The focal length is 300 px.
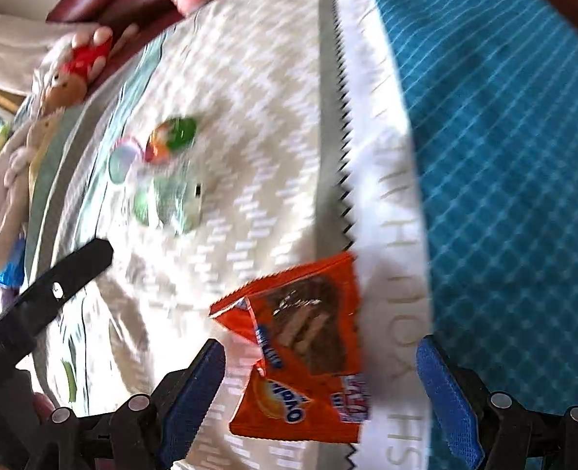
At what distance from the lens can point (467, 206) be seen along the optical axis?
0.137 meters

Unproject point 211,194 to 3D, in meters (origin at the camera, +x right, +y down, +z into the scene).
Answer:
(-0.060, -0.032, 0.225)

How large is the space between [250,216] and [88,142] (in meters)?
0.445

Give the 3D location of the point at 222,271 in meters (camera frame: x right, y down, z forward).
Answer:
(-0.045, 0.023, 0.196)

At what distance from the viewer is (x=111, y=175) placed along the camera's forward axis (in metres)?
0.293

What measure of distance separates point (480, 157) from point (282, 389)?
16.1 centimetres

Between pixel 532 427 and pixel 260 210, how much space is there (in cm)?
18.5

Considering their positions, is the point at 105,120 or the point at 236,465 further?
the point at 105,120

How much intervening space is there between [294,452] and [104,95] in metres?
0.652

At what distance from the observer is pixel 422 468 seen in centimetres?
10.6

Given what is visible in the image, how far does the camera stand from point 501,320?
0.113 meters

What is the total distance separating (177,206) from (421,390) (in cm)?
22.1

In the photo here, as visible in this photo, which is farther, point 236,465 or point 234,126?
point 234,126

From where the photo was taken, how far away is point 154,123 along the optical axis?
1.038 feet

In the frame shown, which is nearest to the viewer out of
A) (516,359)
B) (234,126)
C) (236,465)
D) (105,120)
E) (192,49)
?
(516,359)

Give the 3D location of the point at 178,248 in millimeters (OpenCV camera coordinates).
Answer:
(-87, 9, 224)

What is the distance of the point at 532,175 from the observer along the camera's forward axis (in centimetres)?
12.4

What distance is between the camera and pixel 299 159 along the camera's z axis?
0.198 metres

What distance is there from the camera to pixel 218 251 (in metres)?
0.203

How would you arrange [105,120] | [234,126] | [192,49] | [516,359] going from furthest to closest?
[105,120], [192,49], [234,126], [516,359]

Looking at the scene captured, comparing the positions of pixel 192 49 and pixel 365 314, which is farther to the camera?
pixel 192 49

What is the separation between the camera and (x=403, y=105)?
0.173 metres

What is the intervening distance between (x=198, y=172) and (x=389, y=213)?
16.2cm
